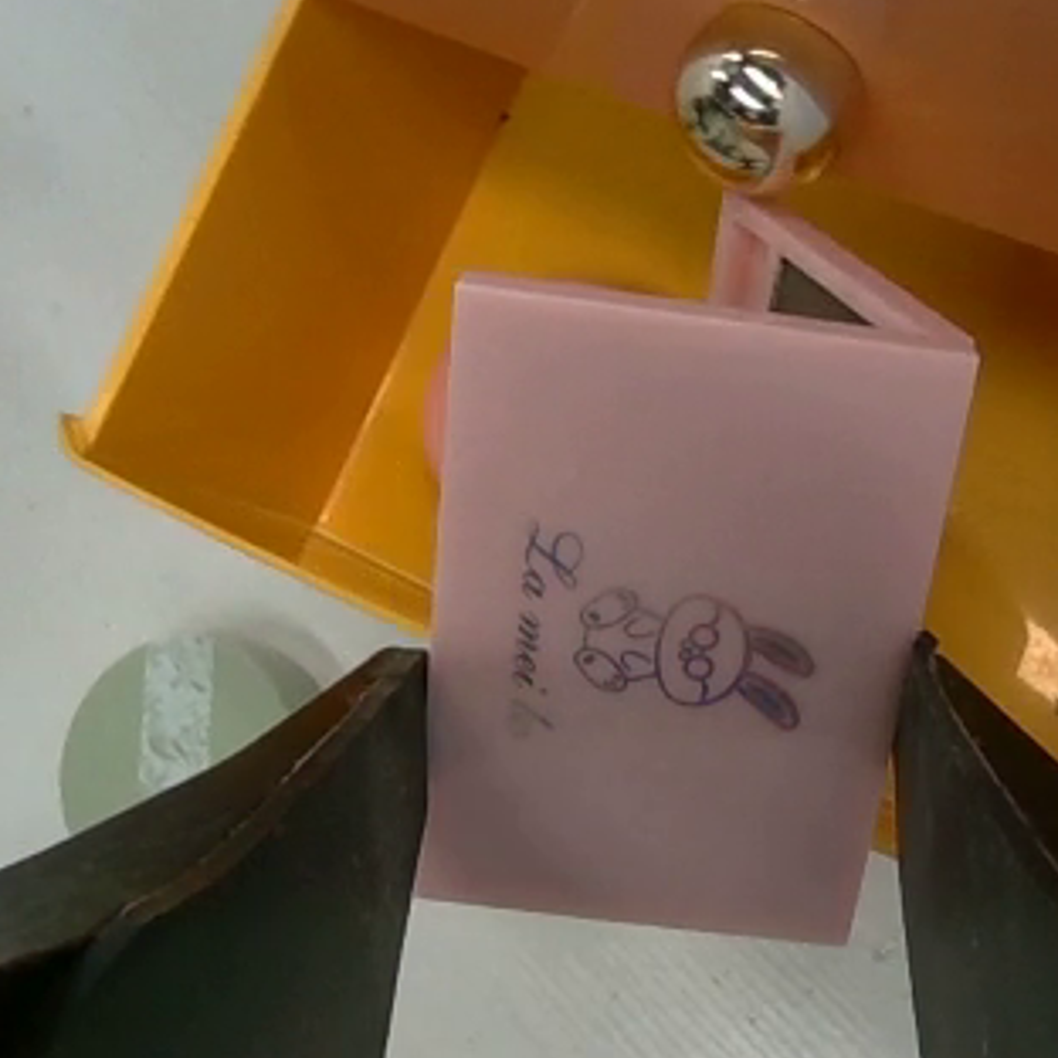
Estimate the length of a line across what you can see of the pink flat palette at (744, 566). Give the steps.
Real size: about 5.1 cm
Edge pixels: (437, 529), (926, 588)
Apparent size = sqrt((926 - 437)^2 + (588 - 529)^2) = 493 px
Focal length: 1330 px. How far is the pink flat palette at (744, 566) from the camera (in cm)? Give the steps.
Distance from the camera = focal length * real size / apparent size = 1330 * 5.1 / 493 = 13.8 cm
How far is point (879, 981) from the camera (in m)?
0.342
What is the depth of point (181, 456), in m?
0.242
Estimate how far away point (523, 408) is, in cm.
13.2
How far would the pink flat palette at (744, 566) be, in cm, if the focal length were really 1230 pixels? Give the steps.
Distance from the camera = focal length * real size / apparent size = 1230 * 5.1 / 493 = 12.7 cm
